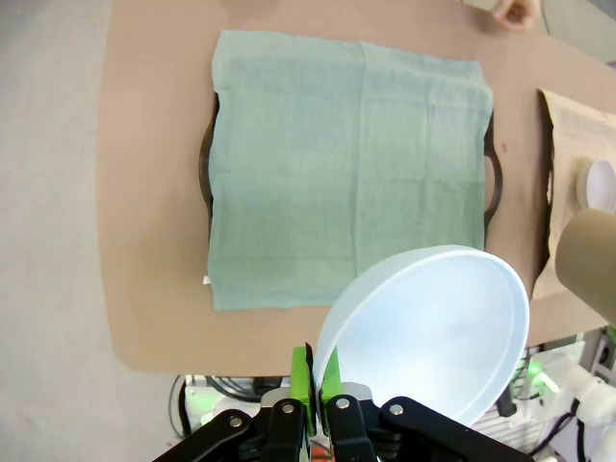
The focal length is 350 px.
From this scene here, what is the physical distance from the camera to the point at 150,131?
41.9 centimetres

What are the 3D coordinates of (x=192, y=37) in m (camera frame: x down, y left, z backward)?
(-0.274, 0.151, -0.406)

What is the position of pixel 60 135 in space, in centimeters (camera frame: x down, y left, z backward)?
(-41.6, 98.2, -112.8)

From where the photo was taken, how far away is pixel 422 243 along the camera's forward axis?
51.1 centimetres

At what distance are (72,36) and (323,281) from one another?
4.771 feet

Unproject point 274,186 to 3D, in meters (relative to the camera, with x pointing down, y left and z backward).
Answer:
(-0.068, 0.038, -0.455)

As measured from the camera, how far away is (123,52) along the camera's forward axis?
0.392 meters

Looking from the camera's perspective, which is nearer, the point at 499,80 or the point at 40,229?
the point at 499,80

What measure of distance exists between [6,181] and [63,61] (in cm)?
56.8

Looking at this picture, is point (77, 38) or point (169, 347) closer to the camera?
point (169, 347)

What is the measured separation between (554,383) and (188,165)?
94.9 centimetres

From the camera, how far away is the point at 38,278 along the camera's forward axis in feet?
3.937

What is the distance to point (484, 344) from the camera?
163mm

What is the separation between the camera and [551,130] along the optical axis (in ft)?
1.723

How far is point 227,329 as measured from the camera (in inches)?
19.05

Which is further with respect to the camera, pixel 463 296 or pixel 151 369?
pixel 151 369

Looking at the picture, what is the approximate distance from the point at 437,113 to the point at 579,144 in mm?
371

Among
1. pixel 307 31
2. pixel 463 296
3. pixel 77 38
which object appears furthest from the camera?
pixel 77 38

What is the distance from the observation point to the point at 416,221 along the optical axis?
0.504 m

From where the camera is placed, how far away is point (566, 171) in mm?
525

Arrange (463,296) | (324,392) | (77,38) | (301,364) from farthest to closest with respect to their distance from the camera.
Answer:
(77,38) > (463,296) > (301,364) > (324,392)

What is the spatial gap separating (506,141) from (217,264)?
0.513 metres

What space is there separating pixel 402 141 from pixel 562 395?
77.2 centimetres
